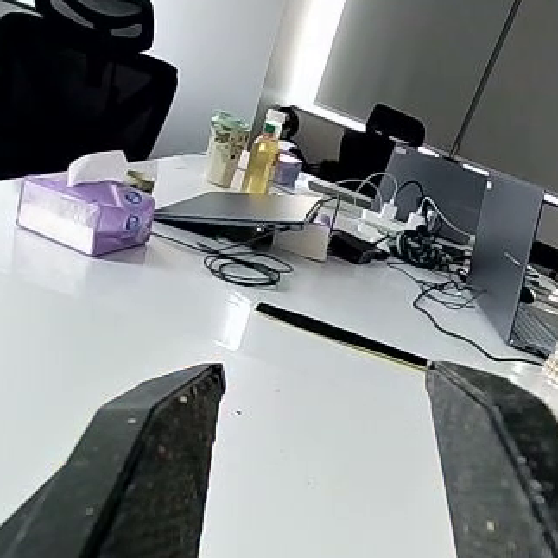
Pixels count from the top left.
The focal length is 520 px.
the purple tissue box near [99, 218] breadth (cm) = 7
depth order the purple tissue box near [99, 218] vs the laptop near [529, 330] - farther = laptop
